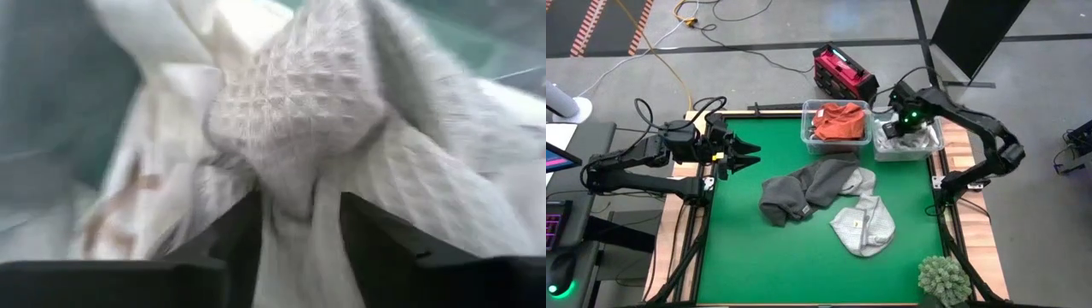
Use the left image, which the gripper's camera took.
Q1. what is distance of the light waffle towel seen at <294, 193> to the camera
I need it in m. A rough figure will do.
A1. 0.11 m.

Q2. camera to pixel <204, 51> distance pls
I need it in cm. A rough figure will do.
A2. 15 cm.

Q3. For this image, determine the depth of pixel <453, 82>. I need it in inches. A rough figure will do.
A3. 5 in.

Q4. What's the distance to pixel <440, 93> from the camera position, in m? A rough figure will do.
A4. 0.11 m.

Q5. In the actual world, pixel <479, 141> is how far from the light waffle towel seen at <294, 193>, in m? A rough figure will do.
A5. 0.08 m.

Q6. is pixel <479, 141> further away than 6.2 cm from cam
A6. Yes.

